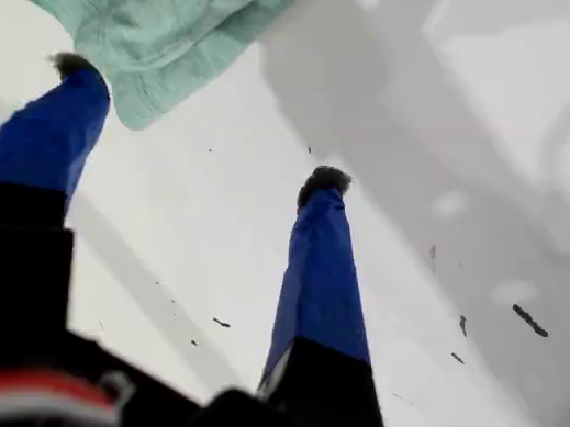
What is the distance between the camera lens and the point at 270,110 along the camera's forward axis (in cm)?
21.5

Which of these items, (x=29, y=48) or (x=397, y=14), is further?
(x=29, y=48)

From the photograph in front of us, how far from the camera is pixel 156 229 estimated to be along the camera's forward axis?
29.3 cm

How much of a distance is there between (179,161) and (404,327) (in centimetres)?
12.9

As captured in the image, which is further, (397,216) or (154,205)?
(154,205)

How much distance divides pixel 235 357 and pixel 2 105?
0.204 m

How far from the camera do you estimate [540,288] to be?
0.183 m

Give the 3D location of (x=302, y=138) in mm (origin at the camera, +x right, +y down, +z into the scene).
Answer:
(7, -29, 213)

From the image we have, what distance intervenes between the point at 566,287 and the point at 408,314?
62mm

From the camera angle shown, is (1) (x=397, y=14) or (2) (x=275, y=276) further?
(2) (x=275, y=276)

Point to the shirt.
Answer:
(152, 6)

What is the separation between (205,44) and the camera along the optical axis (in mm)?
214

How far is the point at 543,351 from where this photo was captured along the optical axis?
0.194m

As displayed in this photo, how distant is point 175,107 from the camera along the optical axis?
0.810ft

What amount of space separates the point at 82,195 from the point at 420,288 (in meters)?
0.201

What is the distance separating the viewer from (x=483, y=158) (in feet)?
0.567

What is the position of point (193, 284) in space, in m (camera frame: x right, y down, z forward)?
(-0.050, 0.039, 0.297)

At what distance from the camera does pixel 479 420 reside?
22.5 cm
